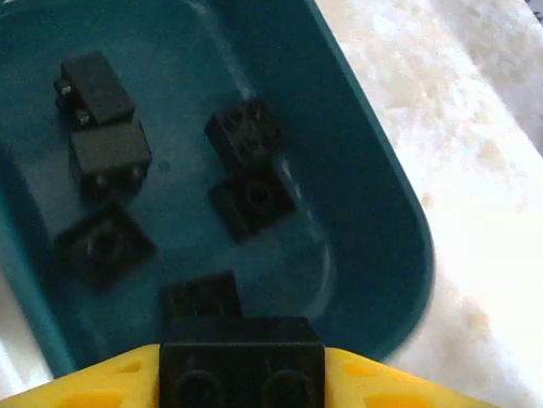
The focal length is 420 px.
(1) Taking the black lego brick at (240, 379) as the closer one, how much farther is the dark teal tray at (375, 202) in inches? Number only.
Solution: 5.3
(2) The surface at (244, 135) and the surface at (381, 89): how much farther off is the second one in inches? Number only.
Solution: 3.3
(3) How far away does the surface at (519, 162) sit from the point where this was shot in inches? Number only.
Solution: 13.7
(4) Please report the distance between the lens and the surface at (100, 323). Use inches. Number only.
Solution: 7.2
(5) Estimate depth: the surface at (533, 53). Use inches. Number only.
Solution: 15.8
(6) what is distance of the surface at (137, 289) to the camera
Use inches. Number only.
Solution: 7.6
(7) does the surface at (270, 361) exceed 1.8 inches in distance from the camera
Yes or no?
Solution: yes
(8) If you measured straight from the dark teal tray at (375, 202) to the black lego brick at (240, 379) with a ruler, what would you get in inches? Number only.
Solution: 5.9
